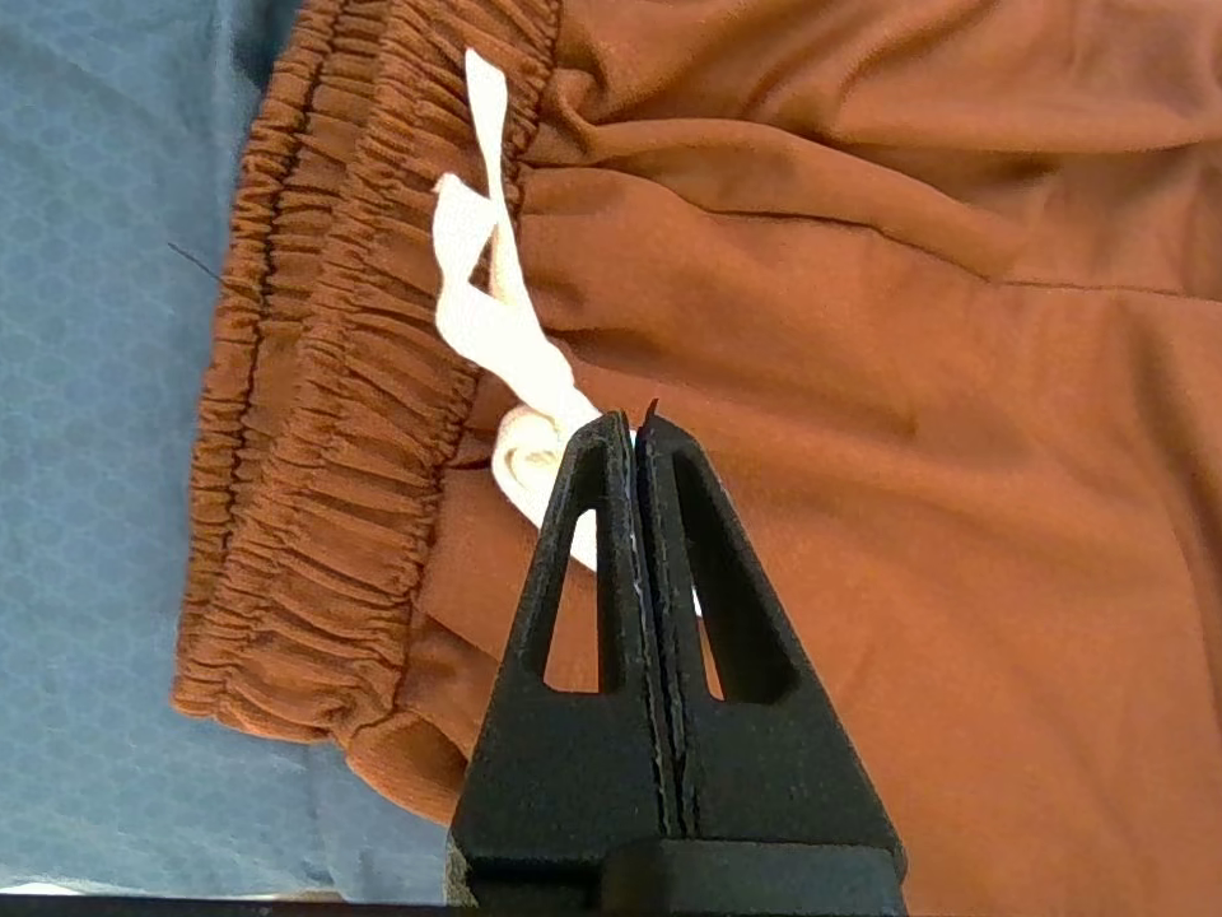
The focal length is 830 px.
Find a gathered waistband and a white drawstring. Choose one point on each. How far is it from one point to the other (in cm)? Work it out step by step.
Gathered waistband: pixel (327, 382), depth ≈ 17.9 cm
White drawstring: pixel (494, 307), depth ≈ 16.0 cm
Difference in the image plane ≈ 4.0 cm
Depth difference = 17.9 - 16.0 = 1.9 cm
Straight-line distance = √(difference in the image plane² + depth difference²) = √(4.0² + 1.9²) = 4.4 cm
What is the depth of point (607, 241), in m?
0.18
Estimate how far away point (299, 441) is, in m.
0.18
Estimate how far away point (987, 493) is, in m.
0.21
